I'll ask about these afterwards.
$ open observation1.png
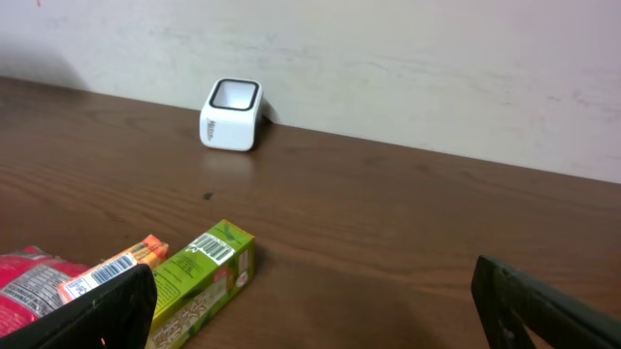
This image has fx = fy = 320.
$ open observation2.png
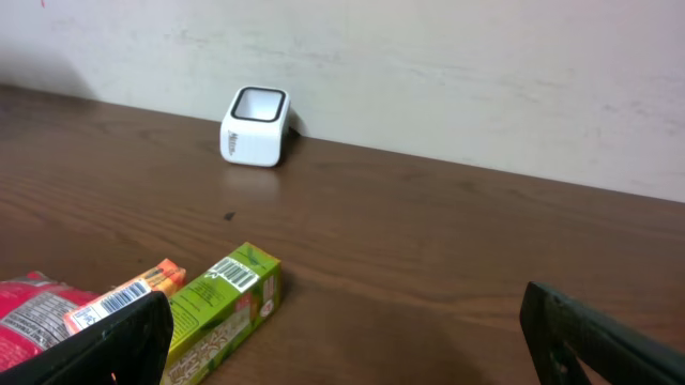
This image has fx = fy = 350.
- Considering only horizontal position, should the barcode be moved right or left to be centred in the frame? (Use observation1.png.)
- right
